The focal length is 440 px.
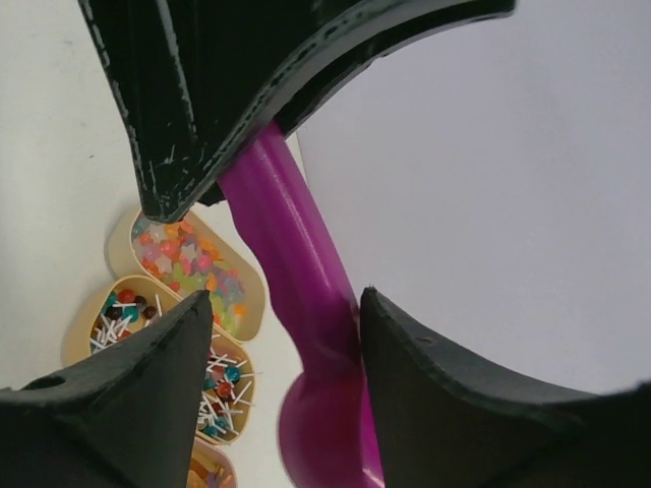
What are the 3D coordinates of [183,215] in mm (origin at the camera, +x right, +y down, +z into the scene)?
(-48, -10, 143)

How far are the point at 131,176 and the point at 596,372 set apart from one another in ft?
1.916

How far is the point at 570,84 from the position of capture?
24.16 inches

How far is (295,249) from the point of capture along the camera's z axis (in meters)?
0.135

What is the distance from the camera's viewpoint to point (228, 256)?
0.506 meters

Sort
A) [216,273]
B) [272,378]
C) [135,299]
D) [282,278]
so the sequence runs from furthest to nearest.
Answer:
[272,378], [216,273], [135,299], [282,278]

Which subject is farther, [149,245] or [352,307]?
[149,245]

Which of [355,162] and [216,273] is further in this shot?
[355,162]

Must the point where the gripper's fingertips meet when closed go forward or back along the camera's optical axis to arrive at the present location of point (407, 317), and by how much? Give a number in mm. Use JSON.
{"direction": "back", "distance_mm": 32}

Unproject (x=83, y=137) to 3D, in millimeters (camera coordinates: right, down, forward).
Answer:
(-245, -108, 424)

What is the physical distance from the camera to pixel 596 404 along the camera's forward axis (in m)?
0.044

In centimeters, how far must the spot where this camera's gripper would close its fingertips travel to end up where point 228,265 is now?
37.7

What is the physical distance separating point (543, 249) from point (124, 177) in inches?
20.67

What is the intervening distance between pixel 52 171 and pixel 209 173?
33.8cm

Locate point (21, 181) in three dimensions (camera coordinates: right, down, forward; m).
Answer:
(-0.262, -0.054, 0.356)

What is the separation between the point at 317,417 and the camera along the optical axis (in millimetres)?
140

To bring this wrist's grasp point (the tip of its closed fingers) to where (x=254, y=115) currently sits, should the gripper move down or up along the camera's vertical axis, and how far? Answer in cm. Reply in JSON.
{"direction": "up", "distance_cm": 5.3}

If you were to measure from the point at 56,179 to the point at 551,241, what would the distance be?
22.94 inches

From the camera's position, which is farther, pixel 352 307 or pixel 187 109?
pixel 352 307

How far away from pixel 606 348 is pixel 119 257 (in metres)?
0.554

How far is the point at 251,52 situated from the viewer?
0.106 metres

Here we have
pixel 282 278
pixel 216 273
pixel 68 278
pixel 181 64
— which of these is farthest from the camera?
pixel 216 273

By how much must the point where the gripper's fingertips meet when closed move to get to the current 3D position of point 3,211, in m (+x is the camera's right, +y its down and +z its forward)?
(-0.248, -0.045, 0.186)

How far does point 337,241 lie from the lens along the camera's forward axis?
0.763 meters

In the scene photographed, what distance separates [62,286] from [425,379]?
366 millimetres

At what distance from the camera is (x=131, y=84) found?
0.395 ft

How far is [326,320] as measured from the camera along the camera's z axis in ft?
0.456
